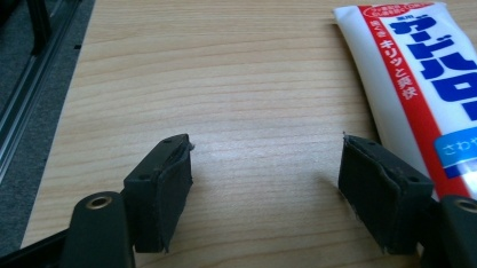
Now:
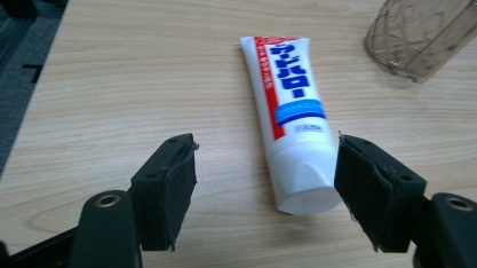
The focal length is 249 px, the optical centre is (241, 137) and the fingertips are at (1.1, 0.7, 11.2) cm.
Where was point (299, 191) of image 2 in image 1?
out of view
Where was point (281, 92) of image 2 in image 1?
[441, 107]
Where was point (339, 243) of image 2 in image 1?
out of view
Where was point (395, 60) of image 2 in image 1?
out of view
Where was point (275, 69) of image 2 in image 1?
[413, 61]
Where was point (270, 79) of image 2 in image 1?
[410, 81]
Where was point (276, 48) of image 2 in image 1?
[400, 23]
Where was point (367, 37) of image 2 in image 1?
out of view
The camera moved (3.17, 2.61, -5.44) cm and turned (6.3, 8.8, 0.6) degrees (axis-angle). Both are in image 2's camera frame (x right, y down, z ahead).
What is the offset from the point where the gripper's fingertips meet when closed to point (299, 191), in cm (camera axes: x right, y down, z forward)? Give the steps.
In image 1: out of view, so can't triangulate
Depth by eye ~ 11.9 cm
Right of the camera = (x - centre x) * depth / focal length = (299 - 241) * 11.9 / 249 = 2.8 cm
Down from the camera = (y - centre y) * depth / focal length = (191 - 137) * 11.9 / 249 = 2.6 cm
Offset = (right, down, depth) - fingertips = (2.8, 2.6, 11.9) - (1.1, 0.7, 11.2) = (1.7, 1.9, 0.7) cm
If I closed now, would that point be between the fingertips? no
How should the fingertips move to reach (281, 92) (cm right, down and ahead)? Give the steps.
In image 1: (441, 107)
Lens distortion: small
Corrected for the turn = (441, 107) rotated by (-6.3, -8.8, -0.6) degrees = (383, 134)
Disparity in x = 383 - 281 = 102 px
Pixels from centre = 383 - 241 = 142 px
Depth = (focal length * move right - pixels from centre * move ahead) / disparity = (249 * 3.17 - 142 * (-5.44)) / 102 = (789.33 - (-772.48)) / 102 = 1561.81 / 102 = 15.3 cm
Right of the camera = (x - centre x) * depth / focal length = (281 - 241) * 15.3 / 249 = 2.5 cm
Down from the camera = (y - centre y) * depth / focal length = (92 - 137) * 15.3 / 249 = -2.8 cm
Offset = (right, down, depth) - fingertips = (2.5, -2.8, 15.3) - (1.1, 0.7, 11.2) = (1.4, -3.5, 4.1) cm
If I closed now, would that point be between the fingertips? no
